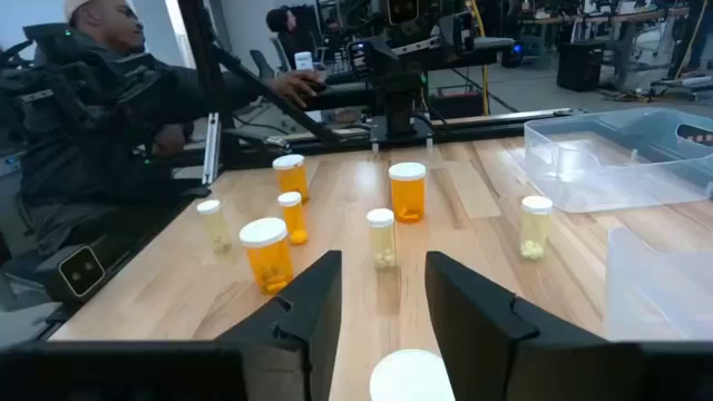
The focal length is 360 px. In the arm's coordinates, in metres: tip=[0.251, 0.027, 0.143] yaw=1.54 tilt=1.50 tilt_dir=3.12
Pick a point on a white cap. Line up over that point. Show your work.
White cap: pixel (263, 232)
Going straight down, the gripper lands: below the image
Error right in the image ≈ -0.109 m
Error up in the image ≈ 0.207 m
Image right, in the arm's axes = (cos(yaw), sin(yaw)) = (cos(1.54), sin(1.54)) = (0.031, 1.000)
Image up, in the arm's axes = (-sin(yaw), cos(yaw)) = (-1.000, 0.031)
Move = error right * image right + error up * image up = -0.109 * (0.031, 1.000) + 0.207 * (-1.000, 0.031) = (-0.210, -0.103) m
New position = tip + move = (0.251, 0.027) + (-0.210, -0.103) = (0.041, -0.076) m
Distance to move = sqrt((-0.210)^2 + (-0.103)^2) = 0.234 m
Lined up to begin with (within 0.02 m)? 0.234 >= 0.02, so no
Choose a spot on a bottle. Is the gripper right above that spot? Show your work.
Bottle: pixel (287, 199)
Going straight down, the gripper lands: below the image
Error right in the image ≈ -0.100 m
Error up in the image ≈ 0.285 m
Image right, in the arm's axes = (cos(yaw), sin(yaw)) = (cos(1.54), sin(1.54)) = (0.031, 1.000)
Image up, in the arm's axes = (-sin(yaw), cos(yaw)) = (-1.000, 0.031)
Move = error right * image right + error up * image up = -0.100 * (0.031, 1.000) + 0.285 * (-1.000, 0.031) = (-0.288, -0.091) m
New position = tip + move = (0.251, 0.027) + (-0.288, -0.091) = (-0.037, -0.064) m
Distance to move = sqrt((-0.288)^2 + (-0.091)^2) = 0.302 m
Lined up (within 0.02 m)? 0.302 >= 0.02, so no
